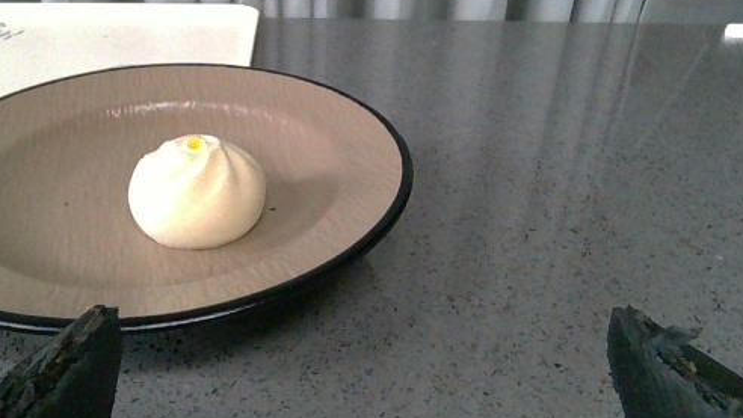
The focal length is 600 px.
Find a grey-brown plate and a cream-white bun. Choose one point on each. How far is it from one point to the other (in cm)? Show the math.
Grey-brown plate: pixel (14, 199), depth ≈ 27.1 cm
Cream-white bun: pixel (195, 193), depth ≈ 23.8 cm
Offset across the image ≈ 8.8 cm
Depth offset = 27.1 - 23.8 = 3.3 cm
Straight-line distance = √(offset across the image² + depth offset²) = √(8.8² + 3.3²) = 9.4 cm
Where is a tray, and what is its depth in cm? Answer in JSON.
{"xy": [29, 47], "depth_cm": 55.6}
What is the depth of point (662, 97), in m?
0.476
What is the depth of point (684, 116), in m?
0.441
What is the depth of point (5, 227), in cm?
25.3
